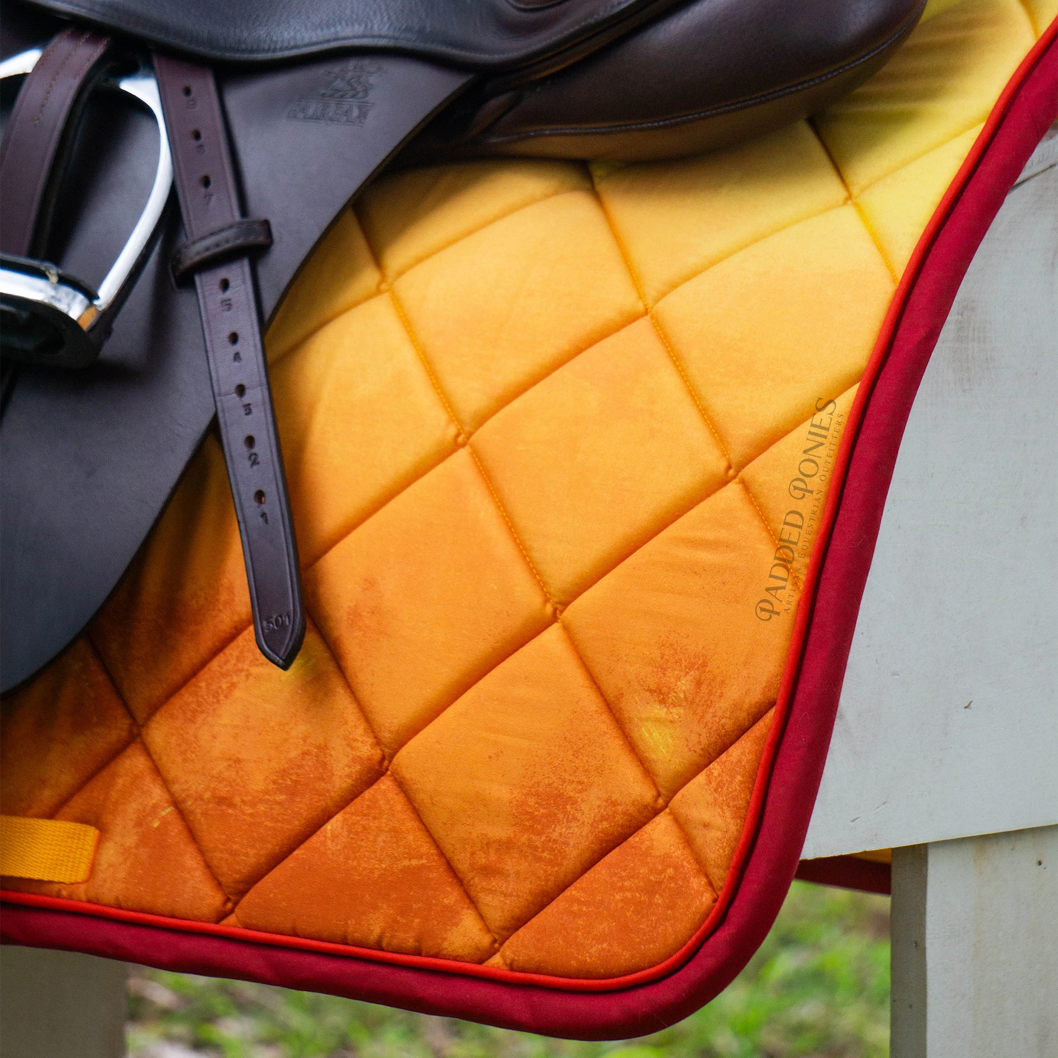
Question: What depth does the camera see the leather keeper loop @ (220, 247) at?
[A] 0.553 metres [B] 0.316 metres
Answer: [A] 0.553 metres

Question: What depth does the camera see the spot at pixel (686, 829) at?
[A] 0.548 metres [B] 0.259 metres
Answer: [A] 0.548 metres

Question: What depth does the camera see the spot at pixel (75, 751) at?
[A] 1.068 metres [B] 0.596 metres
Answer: [B] 0.596 metres

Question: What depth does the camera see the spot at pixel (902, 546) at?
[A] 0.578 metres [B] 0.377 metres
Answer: [A] 0.578 metres

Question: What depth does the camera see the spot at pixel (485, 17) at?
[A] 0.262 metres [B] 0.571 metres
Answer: [B] 0.571 metres

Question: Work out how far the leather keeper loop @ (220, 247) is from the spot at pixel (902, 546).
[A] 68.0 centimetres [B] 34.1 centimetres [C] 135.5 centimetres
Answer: [B] 34.1 centimetres

